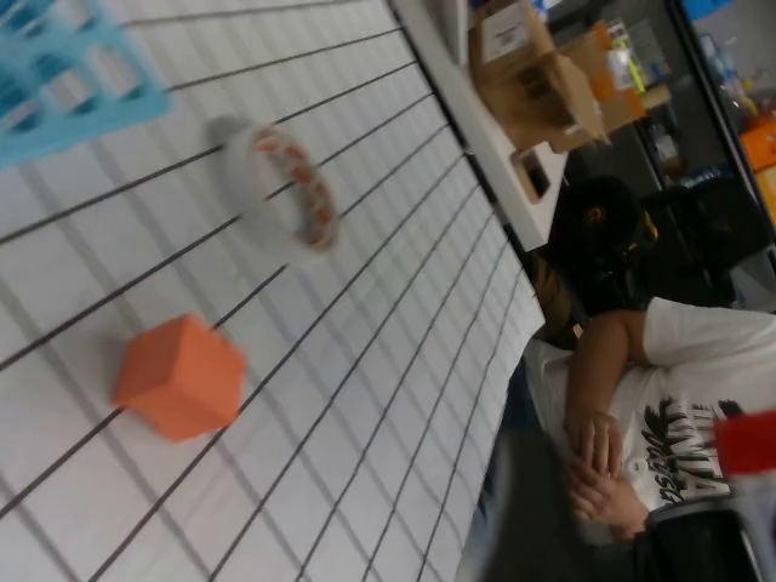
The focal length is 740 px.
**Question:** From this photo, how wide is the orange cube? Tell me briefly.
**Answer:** 6 cm

